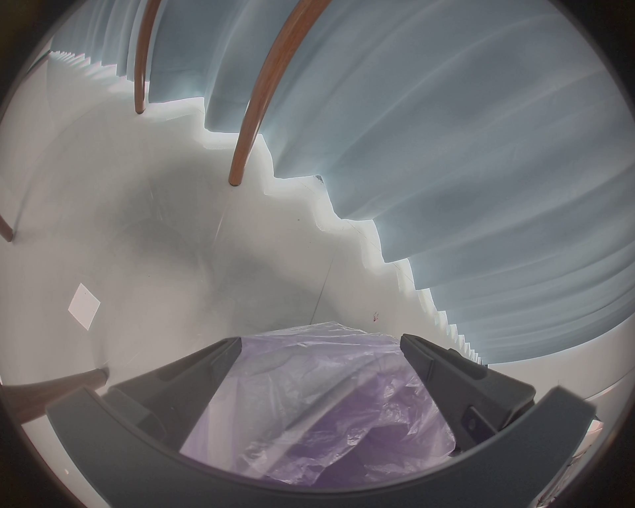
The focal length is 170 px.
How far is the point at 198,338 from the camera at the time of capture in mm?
223

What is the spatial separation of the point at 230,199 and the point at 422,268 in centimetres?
67.0

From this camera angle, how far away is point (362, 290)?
0.48m

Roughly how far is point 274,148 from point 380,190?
263 millimetres

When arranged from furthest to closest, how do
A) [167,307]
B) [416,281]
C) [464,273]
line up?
[416,281], [464,273], [167,307]

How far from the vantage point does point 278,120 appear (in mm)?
315

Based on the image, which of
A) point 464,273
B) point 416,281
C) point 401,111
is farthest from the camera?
point 416,281

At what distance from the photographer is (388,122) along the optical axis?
0.27m

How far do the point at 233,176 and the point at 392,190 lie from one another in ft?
1.12

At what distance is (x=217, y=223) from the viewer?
29.4 cm

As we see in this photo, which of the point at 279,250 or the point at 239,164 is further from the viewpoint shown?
the point at 279,250

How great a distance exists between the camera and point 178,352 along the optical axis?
19.7 cm

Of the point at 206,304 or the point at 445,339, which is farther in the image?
the point at 445,339

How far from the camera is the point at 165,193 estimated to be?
0.24m

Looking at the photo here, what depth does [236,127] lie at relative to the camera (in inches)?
12.60

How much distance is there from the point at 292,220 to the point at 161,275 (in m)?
0.29

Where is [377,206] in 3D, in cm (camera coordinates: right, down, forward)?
(15.0, -12.3, 40.5)

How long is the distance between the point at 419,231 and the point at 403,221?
52 millimetres

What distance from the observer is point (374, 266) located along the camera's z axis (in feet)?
1.81

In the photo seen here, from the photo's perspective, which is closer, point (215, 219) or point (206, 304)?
point (206, 304)

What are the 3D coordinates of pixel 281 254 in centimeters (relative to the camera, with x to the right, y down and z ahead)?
(-7.5, -0.3, 35.1)

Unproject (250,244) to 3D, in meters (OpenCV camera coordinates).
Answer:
(-0.130, -0.022, 0.320)

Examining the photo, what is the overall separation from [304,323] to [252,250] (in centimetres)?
17.9
